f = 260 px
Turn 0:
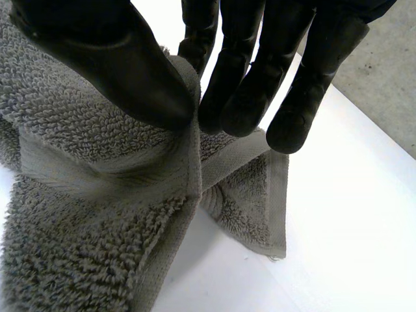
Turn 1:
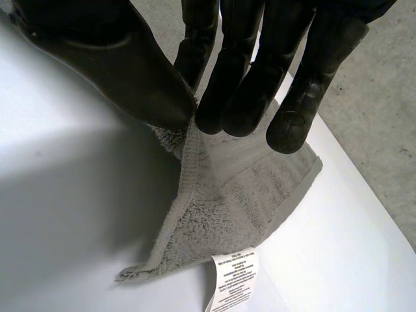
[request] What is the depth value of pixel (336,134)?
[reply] around 66.1 cm
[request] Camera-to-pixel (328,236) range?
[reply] around 32.8 cm
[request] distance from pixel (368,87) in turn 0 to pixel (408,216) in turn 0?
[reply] around 33.8 cm
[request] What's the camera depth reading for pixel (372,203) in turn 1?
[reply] around 56.7 cm
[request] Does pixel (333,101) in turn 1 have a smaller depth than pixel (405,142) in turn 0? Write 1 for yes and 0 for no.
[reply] 0
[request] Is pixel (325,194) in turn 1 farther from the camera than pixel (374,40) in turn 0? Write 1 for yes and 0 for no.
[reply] 0
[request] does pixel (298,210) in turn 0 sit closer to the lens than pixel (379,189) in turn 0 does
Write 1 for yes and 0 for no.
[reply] 1
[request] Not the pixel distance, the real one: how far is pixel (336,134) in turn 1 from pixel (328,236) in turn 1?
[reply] around 41.1 cm
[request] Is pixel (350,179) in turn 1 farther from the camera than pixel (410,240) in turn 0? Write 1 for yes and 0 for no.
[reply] 1
